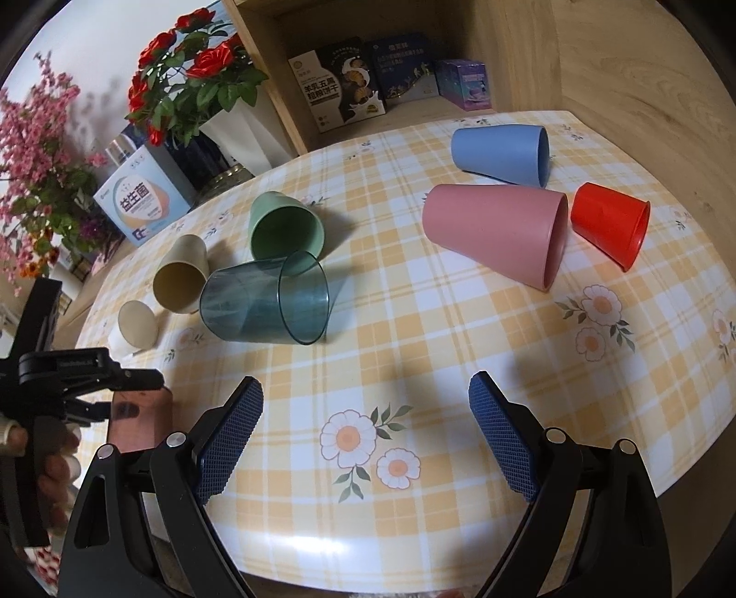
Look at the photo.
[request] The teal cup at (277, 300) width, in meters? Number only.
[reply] 0.061
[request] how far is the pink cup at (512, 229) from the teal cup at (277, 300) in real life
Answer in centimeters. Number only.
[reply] 15.8
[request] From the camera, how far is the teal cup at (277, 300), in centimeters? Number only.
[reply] 17.8
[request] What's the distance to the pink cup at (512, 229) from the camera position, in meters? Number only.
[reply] 0.159
